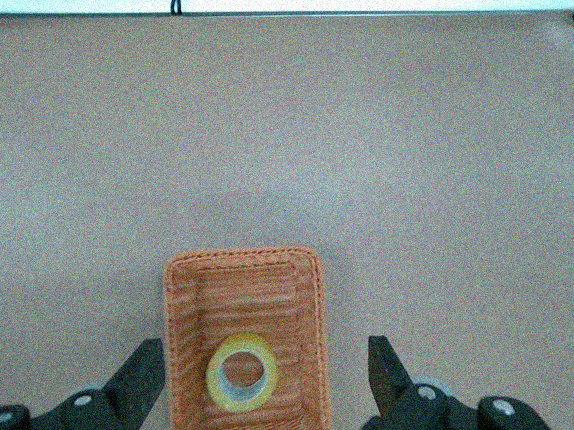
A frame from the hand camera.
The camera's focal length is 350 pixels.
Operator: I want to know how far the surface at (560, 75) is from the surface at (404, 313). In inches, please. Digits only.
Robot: 20.2
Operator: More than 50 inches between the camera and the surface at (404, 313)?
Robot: no
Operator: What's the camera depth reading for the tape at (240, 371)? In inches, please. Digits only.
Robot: 22.4
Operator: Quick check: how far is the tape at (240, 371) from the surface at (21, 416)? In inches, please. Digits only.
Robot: 20.2
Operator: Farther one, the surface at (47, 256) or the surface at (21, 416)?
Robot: surface at (47, 256)
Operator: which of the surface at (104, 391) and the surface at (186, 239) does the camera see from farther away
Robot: surface at (186, 239)
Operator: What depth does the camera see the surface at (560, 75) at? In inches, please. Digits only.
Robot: 24.4
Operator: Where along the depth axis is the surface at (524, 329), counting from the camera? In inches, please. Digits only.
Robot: 23.9
